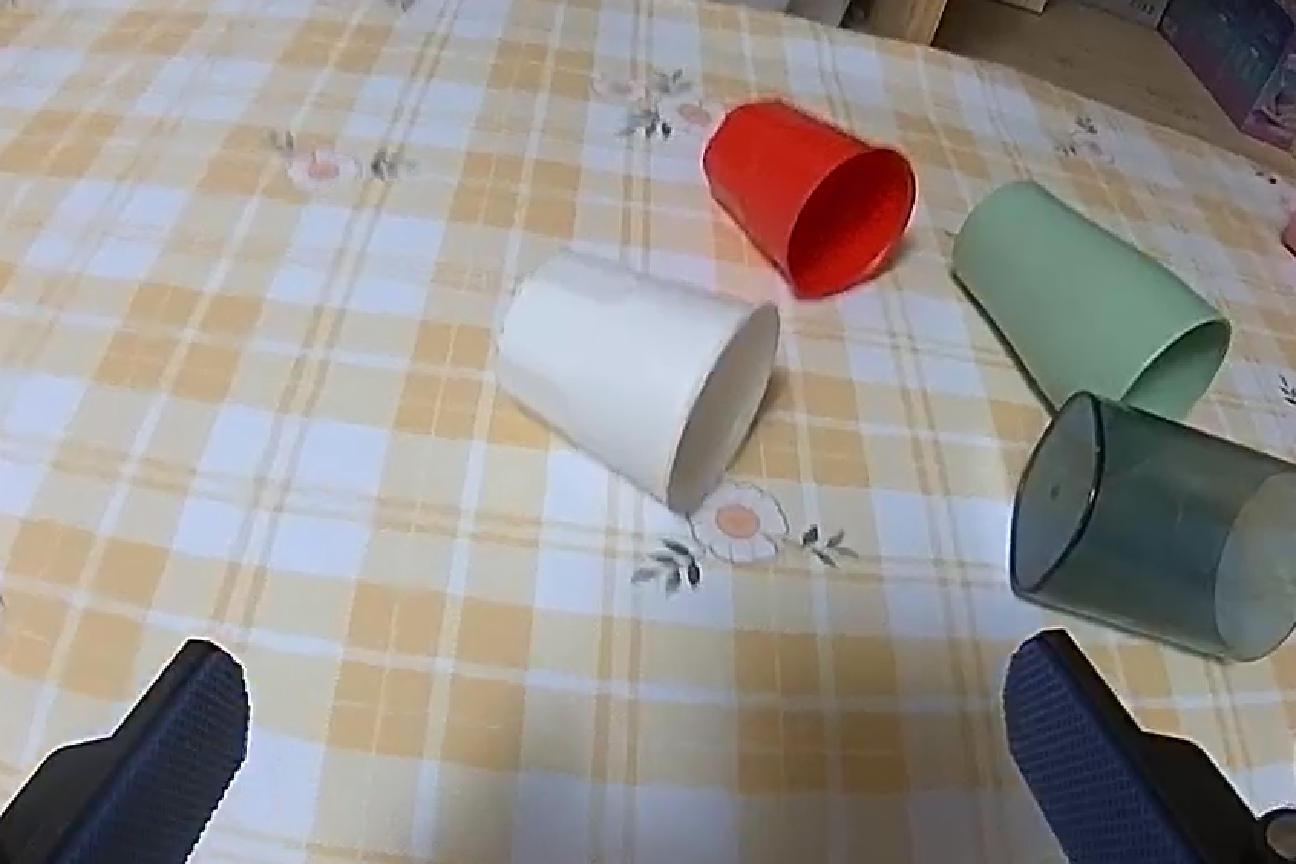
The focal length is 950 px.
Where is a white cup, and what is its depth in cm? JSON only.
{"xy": [647, 373], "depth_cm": 24.7}
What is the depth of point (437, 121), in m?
0.401
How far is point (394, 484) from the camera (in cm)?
27.2
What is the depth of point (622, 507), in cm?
28.0
